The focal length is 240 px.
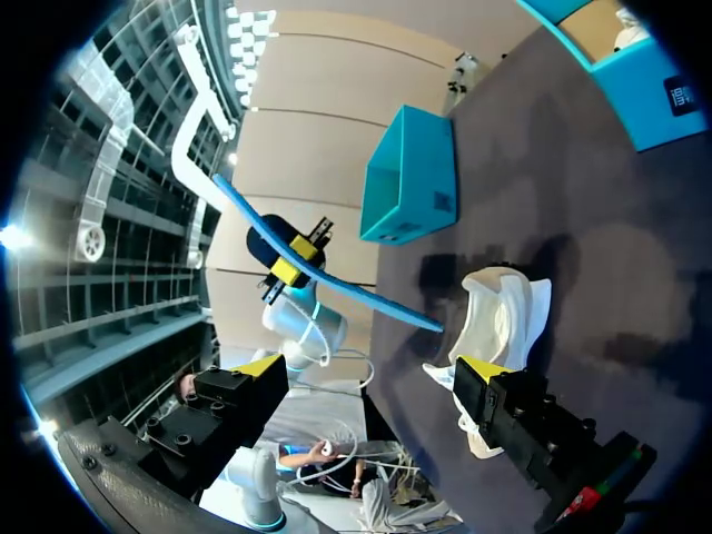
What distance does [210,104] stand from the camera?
133.06 inches

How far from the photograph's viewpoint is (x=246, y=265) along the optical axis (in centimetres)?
156.2

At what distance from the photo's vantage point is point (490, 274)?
0.258 meters

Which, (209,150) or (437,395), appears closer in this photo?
(437,395)

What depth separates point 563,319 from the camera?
8.73 inches

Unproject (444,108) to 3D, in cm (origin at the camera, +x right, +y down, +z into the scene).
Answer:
(71.3, -161.9, 180.0)

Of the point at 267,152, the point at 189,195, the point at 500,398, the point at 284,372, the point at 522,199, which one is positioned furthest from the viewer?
the point at 189,195

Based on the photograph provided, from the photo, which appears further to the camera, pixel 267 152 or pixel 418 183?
pixel 267 152

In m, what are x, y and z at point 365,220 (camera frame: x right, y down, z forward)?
(-0.021, -0.185, 0.807)

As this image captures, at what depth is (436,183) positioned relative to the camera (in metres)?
0.478

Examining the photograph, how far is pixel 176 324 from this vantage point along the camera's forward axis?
460.3 cm

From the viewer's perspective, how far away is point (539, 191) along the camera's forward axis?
0.886ft

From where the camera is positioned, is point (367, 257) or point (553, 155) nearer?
point (553, 155)

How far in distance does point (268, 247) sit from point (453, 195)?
15.90 inches

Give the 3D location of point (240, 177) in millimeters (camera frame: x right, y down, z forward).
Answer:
(-1137, -839, 1689)

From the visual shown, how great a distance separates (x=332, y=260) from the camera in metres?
1.777

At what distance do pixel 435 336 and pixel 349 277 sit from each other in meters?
1.289

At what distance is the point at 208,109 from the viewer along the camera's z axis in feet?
11.334

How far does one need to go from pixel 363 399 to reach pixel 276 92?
2.320 m

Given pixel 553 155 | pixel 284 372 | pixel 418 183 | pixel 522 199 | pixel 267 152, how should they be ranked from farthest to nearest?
pixel 267 152, pixel 418 183, pixel 522 199, pixel 553 155, pixel 284 372

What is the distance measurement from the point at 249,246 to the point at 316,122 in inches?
74.08

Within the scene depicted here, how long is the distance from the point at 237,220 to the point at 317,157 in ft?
2.815

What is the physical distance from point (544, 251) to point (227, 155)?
7.113 metres
